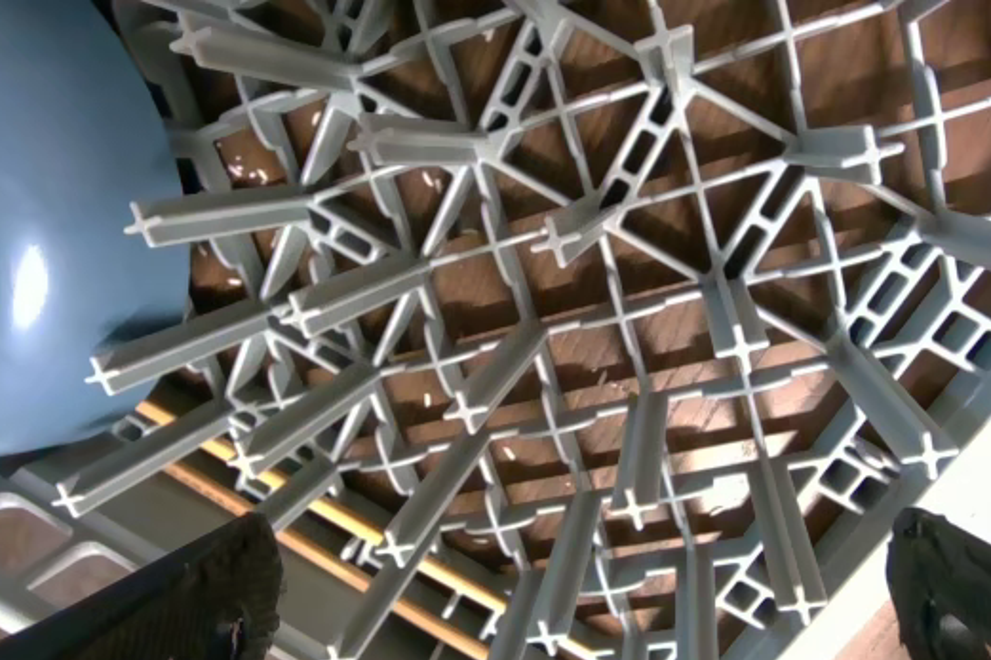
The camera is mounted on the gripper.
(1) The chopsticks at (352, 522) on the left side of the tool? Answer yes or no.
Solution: yes
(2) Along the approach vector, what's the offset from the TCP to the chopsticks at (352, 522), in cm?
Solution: 14.4 cm or so.
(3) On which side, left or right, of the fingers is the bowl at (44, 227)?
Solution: That's left.
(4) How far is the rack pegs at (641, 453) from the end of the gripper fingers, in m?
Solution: It measures 0.125 m.
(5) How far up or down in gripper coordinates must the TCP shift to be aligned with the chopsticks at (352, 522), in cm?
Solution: Shift 11.8 cm down.
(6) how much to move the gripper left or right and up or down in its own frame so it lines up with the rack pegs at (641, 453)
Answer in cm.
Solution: Move the gripper 2.4 cm right and 5.6 cm down.
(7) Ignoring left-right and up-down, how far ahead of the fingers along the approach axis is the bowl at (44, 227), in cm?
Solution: 10.3 cm more.
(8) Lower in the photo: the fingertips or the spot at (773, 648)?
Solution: The spot at (773, 648) is lower in the photo.
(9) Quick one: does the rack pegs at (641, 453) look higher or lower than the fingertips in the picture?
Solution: In the picture, the rack pegs at (641, 453) appears higher than the fingertips.
